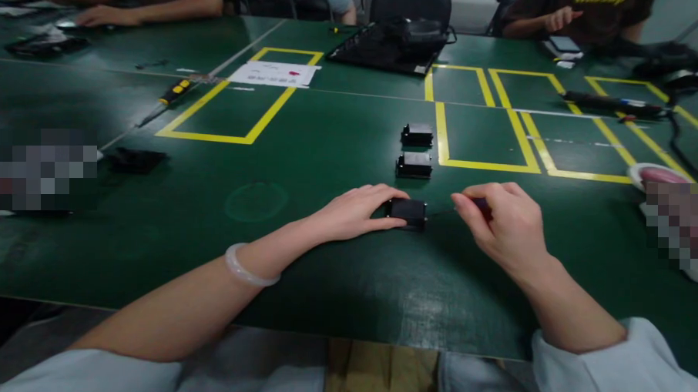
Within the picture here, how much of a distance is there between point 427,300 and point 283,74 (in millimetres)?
761

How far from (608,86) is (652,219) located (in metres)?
0.799

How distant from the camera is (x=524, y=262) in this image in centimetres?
21.0

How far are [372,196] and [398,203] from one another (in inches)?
1.76

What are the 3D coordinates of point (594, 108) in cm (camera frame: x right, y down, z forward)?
(66.3, -31.2, 55.3)

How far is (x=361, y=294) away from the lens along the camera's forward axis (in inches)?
11.93

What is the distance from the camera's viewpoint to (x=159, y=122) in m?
0.536

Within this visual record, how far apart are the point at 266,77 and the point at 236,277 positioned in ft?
2.170

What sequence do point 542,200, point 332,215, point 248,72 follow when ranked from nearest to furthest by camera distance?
point 332,215, point 542,200, point 248,72

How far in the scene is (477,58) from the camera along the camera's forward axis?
0.859 meters

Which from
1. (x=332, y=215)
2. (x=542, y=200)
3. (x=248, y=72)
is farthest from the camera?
(x=248, y=72)

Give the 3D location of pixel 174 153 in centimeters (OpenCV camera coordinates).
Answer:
(-31.2, -10.6, 47.6)

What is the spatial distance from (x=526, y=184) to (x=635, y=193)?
0.196m

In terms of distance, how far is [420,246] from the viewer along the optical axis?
338 millimetres

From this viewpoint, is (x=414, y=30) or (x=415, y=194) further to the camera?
(x=414, y=30)

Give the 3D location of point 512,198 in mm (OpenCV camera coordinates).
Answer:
(138, 3, 192)

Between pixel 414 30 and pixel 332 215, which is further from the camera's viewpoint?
pixel 414 30

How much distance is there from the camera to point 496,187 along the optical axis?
194 millimetres

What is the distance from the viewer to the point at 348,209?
305mm

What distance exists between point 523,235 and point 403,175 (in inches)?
9.60

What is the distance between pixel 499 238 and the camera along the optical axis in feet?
0.677

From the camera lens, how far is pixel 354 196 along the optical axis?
0.324 m

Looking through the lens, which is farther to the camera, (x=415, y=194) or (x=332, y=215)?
(x=415, y=194)
